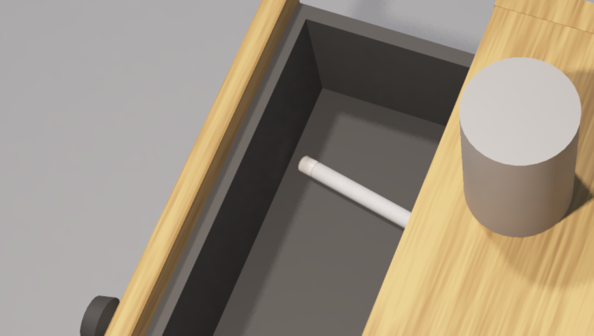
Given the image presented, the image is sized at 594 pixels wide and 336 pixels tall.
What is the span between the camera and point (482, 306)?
66.0cm

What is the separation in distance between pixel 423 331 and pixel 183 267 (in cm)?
13.2

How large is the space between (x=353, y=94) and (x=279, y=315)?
13.4 centimetres

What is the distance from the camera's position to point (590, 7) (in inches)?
28.10

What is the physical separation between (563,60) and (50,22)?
584 millimetres

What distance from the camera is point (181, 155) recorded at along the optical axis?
1.124m

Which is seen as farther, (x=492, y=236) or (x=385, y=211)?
(x=385, y=211)

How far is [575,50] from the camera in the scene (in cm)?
70.6

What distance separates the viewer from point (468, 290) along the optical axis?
26.12 inches

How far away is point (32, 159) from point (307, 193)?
1.253ft

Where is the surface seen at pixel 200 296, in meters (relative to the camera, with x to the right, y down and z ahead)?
(-0.048, 0.065, 0.750)

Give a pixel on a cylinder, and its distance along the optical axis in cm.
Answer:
[519, 145], 60.3 cm

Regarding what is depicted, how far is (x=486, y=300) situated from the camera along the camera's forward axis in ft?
2.167

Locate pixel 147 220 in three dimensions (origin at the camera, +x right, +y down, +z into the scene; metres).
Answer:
(-0.111, 0.039, 1.105)

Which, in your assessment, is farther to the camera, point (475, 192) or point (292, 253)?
point (292, 253)

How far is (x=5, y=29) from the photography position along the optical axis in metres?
1.189

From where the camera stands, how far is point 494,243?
0.671 meters

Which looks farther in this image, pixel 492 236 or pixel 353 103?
pixel 353 103
